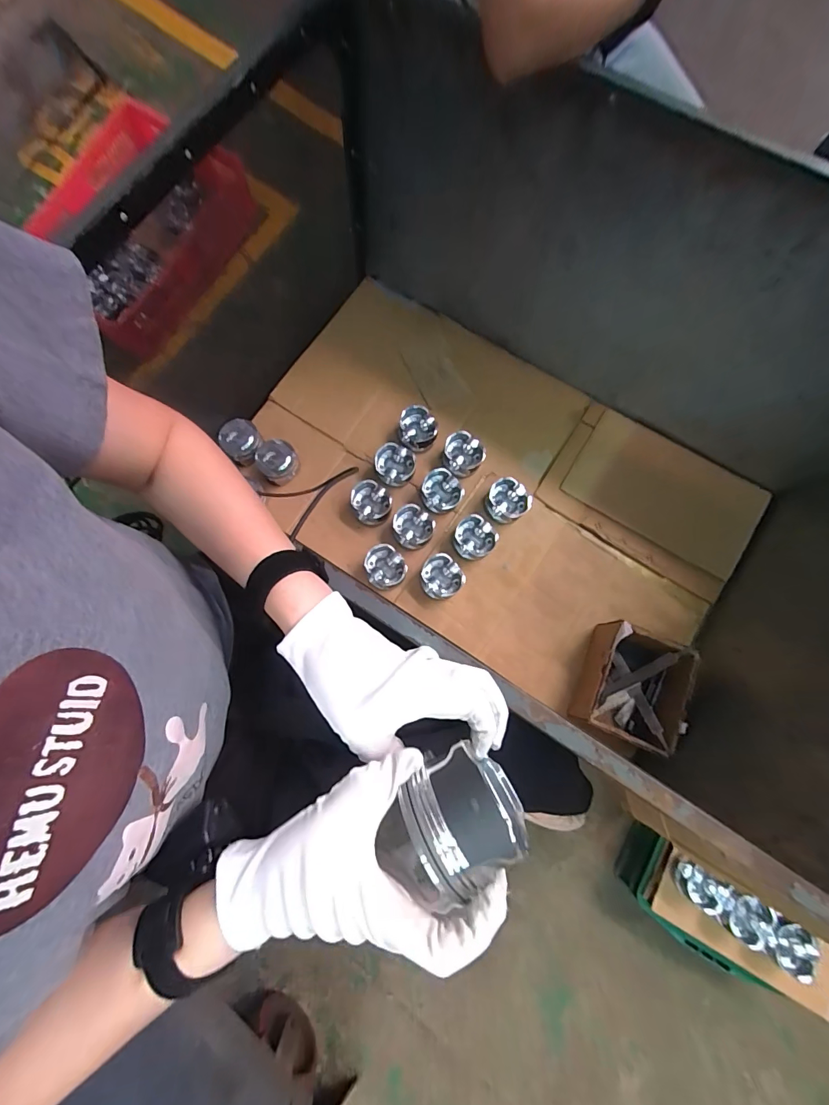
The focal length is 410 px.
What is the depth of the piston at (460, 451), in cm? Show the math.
Opposite edges: (473, 436), (451, 472)
Physical size ≈ 9.2 cm
Size in the image = √((473 - 451)² + (472 - 436)²) = 42 px
Distance from the camera = focal length · physical size / size in the image = 410 · 9.2 / 42 = 89.8 cm
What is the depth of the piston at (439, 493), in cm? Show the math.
Opposite edges: (425, 476), (457, 506)
Physical size ≈ 9.4 cm
Size in the image = √((457 - 425)² + (506 - 476)²) = 44 px
Distance from the camera = focal length · physical size / size in the image = 410 · 9.4 / 44 = 87.6 cm
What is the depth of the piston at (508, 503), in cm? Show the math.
Opposite edges: (487, 515), (524, 485)
Physical size ≈ 10.0 cm
Size in the image = √((524 - 487)² + (515 - 485)²) = 48 px
Distance from the camera = focal length · physical size / size in the image = 410 · 10.0 / 48 = 85.4 cm
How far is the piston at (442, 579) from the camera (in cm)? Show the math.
Opposite edges: (442, 552), (442, 600)
Physical size ≈ 9.7 cm
Size in the image = 600 - 552 = 48 px
Distance from the camera = focal length · physical size / size in the image = 410 · 9.7 / 48 = 82.9 cm
